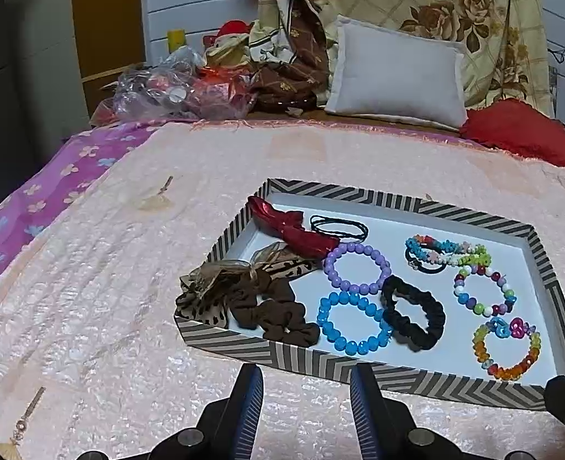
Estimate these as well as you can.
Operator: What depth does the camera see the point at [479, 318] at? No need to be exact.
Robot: It's about 27 cm away.
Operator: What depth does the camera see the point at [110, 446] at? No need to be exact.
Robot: It's about 18 cm away.
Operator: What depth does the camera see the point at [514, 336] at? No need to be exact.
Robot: It's about 24 cm away.
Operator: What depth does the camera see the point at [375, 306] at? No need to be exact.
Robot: It's about 28 cm away.
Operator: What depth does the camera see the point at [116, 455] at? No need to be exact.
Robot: It's about 18 cm away.
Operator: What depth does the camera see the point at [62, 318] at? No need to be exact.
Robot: It's about 29 cm away.
